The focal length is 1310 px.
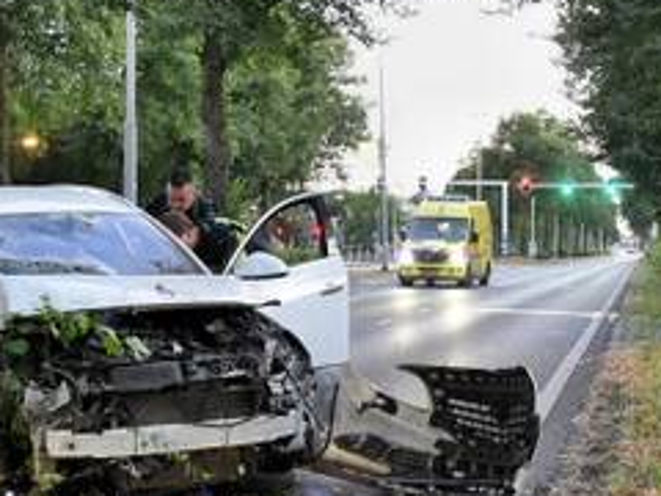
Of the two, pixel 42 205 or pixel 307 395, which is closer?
pixel 307 395

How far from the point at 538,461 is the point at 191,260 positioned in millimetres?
2620

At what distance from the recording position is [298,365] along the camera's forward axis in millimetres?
7394

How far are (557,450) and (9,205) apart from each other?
4.00 m

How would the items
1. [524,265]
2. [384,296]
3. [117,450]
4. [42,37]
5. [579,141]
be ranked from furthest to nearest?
[524,265] → [579,141] → [384,296] → [42,37] → [117,450]

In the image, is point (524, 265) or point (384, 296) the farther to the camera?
point (524, 265)

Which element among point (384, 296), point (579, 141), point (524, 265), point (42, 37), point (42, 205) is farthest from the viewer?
point (524, 265)

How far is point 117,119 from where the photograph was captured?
44690 mm

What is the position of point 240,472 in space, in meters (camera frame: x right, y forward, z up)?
(-0.46, 6.99, -1.19)

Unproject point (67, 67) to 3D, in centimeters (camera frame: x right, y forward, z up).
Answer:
(-582, 3037, 403)

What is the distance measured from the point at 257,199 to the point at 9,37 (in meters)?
33.4

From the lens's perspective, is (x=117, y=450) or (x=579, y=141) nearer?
(x=117, y=450)

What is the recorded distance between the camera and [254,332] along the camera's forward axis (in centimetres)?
735

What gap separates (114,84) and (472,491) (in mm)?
32235

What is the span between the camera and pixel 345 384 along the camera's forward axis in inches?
295

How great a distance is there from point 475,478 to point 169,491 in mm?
1600

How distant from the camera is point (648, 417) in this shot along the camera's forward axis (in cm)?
989

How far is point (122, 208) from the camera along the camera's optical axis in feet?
28.7

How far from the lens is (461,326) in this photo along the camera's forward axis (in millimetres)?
20197

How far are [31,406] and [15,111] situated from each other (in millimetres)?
33331

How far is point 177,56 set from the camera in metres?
38.2

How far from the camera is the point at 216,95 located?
28.2m

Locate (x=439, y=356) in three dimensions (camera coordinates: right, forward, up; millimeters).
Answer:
(1290, 15240, -1280)
